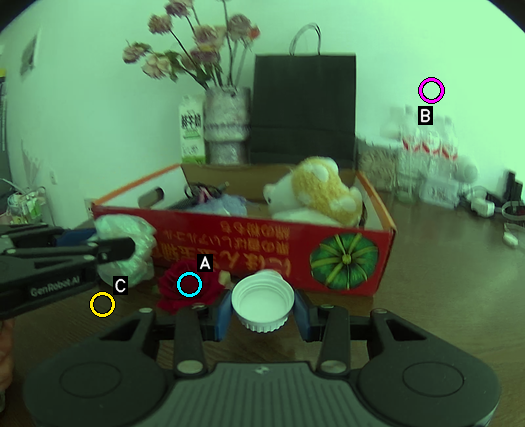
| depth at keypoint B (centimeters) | 45.7 |
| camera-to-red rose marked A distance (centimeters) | 18.3 |
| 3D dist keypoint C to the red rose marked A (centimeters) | 10.7 |
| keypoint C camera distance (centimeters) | 19.8 |
